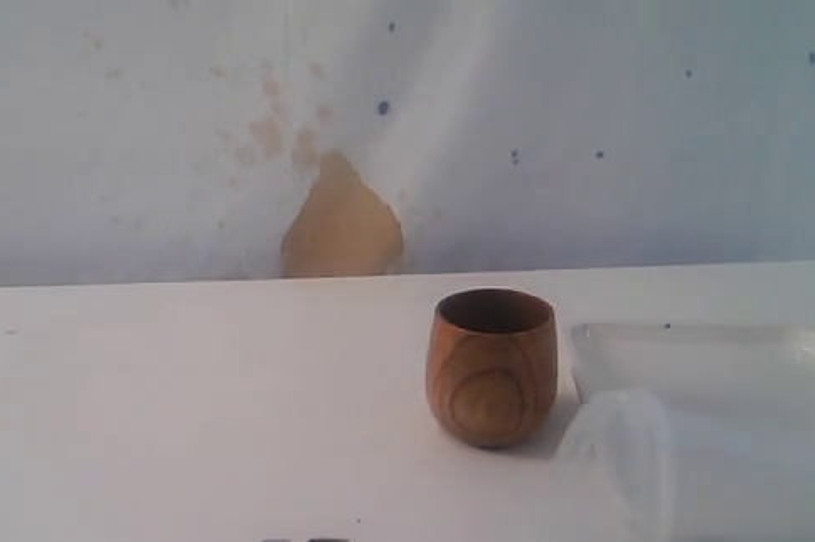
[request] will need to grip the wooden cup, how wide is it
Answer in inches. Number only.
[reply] 2.4
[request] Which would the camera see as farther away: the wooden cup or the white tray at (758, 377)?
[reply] white tray
